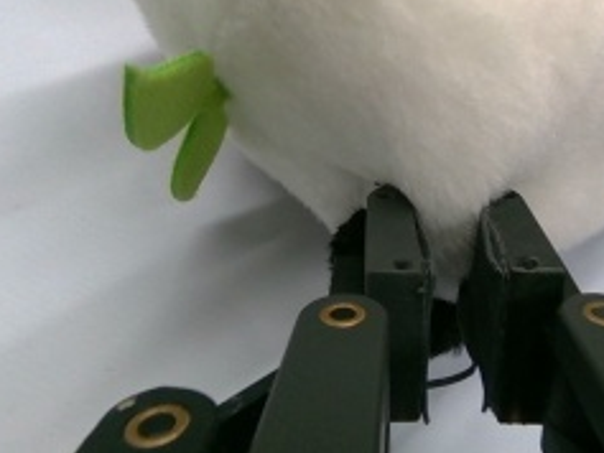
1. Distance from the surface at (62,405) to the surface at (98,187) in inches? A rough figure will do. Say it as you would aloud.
Two inches
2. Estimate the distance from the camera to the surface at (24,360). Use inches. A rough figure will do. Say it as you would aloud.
Five inches
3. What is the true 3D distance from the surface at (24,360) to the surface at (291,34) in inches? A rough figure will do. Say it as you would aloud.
Four inches
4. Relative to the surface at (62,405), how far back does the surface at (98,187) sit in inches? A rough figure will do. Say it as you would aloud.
One inch
